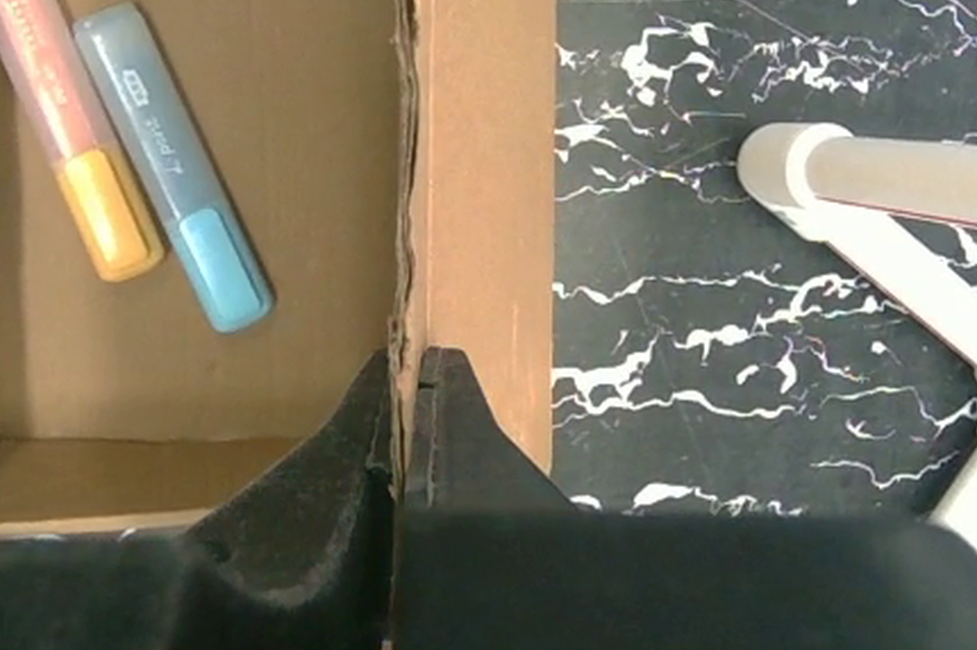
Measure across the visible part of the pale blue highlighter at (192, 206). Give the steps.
Physical size ≈ 11.6 cm
Opposite edges: (101, 12), (247, 323)
Size in pixels = √((247 - 101)² + (323 - 12)²) = 344 px
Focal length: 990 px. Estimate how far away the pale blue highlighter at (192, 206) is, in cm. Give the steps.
Depth = focal length · physical size / size in pixels = 990 · 11.6 / 344 = 33.4 cm
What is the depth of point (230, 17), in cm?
34.7
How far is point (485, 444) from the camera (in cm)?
10.2
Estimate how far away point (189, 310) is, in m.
0.356
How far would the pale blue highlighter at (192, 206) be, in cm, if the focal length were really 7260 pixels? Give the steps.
Depth = focal length · physical size / size in pixels = 7260 · 11.6 / 344 = 244.8 cm
